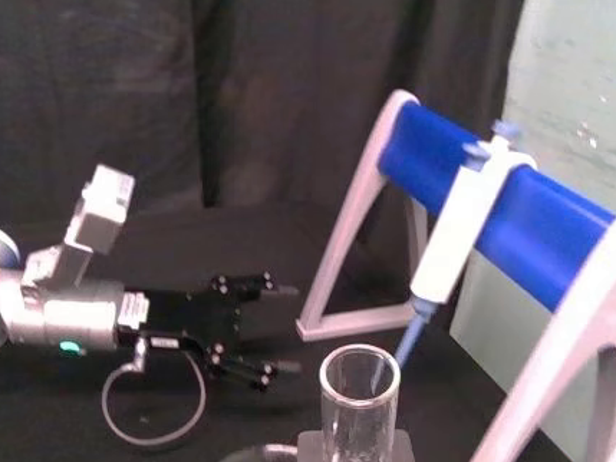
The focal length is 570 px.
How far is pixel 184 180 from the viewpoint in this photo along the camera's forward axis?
2.851ft

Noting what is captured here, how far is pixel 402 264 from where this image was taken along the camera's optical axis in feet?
3.423

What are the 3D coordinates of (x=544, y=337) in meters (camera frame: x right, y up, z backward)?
(0.147, -0.066, -0.345)

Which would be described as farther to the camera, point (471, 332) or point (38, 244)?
point (471, 332)

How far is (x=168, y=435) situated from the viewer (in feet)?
1.537

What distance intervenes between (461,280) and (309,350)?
0.572 meters

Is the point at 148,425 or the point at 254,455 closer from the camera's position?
the point at 254,455

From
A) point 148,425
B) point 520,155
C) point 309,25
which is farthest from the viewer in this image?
point 309,25

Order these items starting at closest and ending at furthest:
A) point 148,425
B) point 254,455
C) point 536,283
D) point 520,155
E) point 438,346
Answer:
point 254,455
point 536,283
point 520,155
point 148,425
point 438,346

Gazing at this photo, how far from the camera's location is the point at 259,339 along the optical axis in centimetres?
62.9

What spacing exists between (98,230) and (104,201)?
20mm

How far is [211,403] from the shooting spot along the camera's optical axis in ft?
1.741

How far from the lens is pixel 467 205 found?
40.0 cm

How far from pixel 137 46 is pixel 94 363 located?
0.421 meters

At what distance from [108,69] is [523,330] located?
30.24 inches

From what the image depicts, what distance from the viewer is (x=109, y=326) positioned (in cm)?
43.8

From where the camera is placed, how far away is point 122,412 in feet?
1.673

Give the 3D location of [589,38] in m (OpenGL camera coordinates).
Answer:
(0.390, 0.267, -0.794)

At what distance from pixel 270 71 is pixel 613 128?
48.2 cm

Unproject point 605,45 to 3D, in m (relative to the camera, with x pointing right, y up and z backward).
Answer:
(0.400, 0.250, -0.772)

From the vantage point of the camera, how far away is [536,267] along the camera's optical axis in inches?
14.65

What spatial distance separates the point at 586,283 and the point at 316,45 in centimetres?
61.5

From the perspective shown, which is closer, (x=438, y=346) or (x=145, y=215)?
(x=438, y=346)
